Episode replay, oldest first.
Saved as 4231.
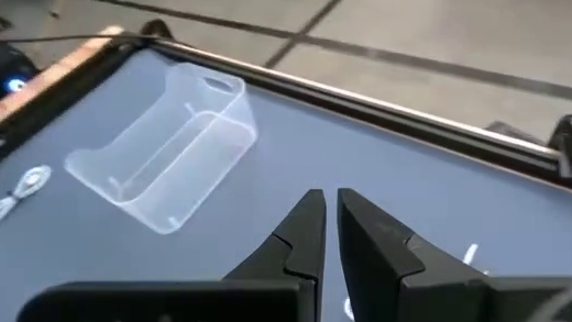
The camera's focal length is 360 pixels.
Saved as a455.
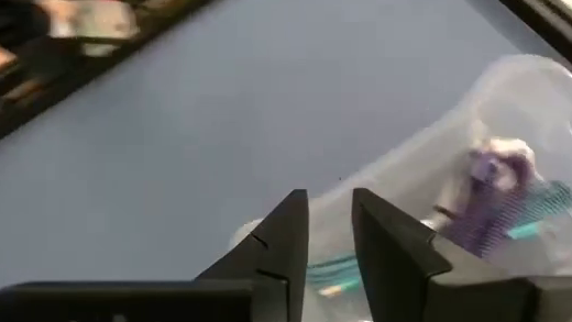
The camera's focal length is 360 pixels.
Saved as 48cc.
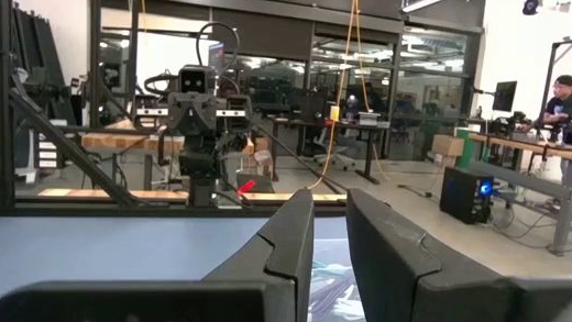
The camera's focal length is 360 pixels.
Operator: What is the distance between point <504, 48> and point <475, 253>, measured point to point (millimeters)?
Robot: 3500 mm
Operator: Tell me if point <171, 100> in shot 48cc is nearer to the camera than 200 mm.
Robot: nope
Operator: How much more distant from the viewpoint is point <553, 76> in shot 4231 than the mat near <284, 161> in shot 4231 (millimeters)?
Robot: 1042 mm
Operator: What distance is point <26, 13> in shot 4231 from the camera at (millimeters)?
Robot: 3352 mm
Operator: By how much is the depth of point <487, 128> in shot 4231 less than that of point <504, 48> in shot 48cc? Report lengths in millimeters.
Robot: 3371 mm
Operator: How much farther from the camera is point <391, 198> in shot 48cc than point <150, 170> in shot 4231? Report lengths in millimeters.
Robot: 3388 mm
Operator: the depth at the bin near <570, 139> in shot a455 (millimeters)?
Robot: 218 mm
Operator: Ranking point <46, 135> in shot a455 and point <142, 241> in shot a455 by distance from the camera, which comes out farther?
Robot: point <46, 135> in shot a455
